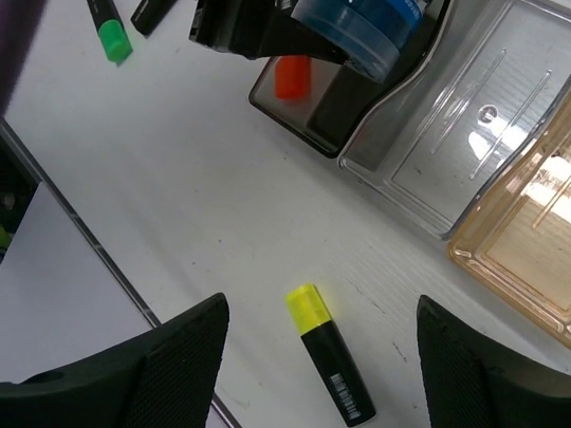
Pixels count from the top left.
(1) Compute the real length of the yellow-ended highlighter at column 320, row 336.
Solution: 10.5 cm
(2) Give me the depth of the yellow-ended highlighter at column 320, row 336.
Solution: 30.0 cm
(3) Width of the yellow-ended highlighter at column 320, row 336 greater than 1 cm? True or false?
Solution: true
